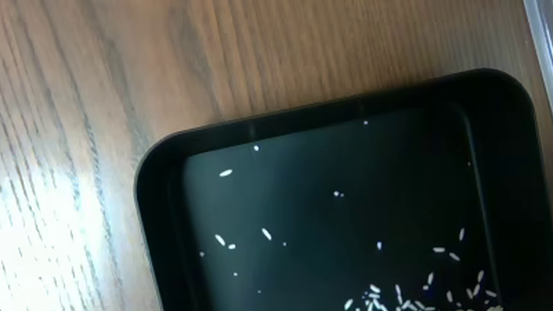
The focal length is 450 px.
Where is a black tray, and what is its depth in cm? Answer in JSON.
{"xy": [426, 152], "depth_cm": 24.2}
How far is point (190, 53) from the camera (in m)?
0.23
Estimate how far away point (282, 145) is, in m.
0.23
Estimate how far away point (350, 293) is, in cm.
24.2
